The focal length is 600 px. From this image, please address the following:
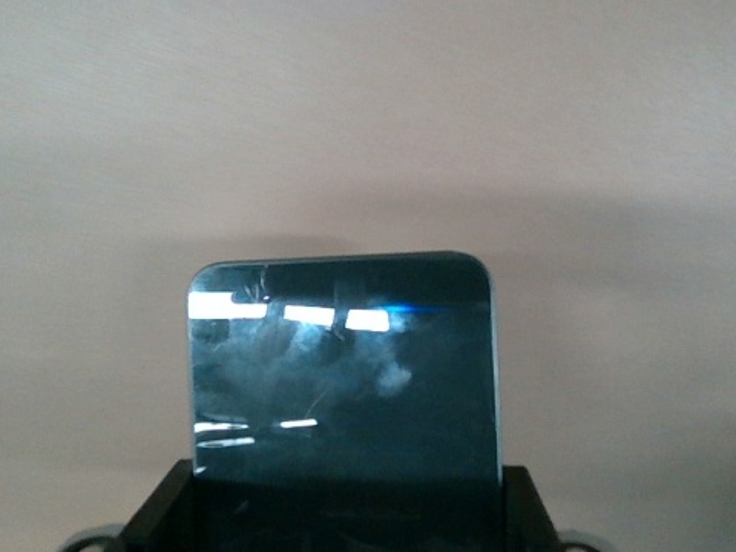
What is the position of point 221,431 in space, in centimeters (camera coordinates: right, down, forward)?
(-3.6, 3.9, 15.0)

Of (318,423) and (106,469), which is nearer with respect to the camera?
(318,423)

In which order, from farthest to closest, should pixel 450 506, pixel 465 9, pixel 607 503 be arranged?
1. pixel 607 503
2. pixel 465 9
3. pixel 450 506

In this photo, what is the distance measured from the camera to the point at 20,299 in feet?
0.72

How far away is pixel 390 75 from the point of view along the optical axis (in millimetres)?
199

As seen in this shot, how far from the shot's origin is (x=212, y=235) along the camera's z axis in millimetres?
212

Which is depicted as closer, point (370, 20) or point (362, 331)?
point (362, 331)

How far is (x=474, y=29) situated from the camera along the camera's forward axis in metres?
0.20

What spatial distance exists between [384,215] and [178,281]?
0.08 meters

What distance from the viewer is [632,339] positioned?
0.702ft

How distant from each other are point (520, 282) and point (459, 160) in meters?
0.05

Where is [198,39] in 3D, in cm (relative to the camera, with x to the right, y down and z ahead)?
(-5.6, -7.9, 19.9)

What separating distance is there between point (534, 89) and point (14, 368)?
0.695 ft

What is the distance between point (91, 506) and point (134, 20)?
0.18 meters

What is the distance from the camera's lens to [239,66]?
20.0cm

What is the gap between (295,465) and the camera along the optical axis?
5.83 inches

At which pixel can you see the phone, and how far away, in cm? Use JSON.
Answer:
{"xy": [344, 423], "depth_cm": 14.8}

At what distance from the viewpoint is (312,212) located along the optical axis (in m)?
0.21
